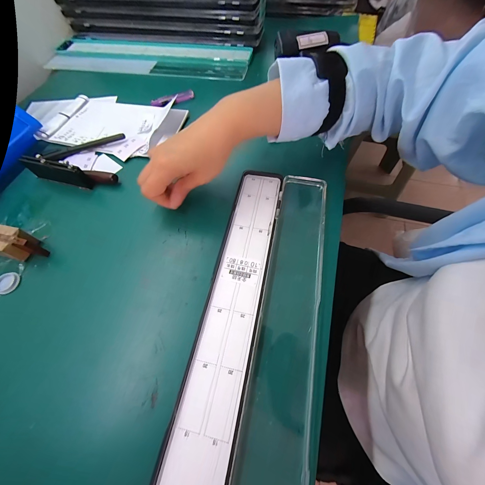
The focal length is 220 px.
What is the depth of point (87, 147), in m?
0.335
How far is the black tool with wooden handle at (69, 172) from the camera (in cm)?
30.5
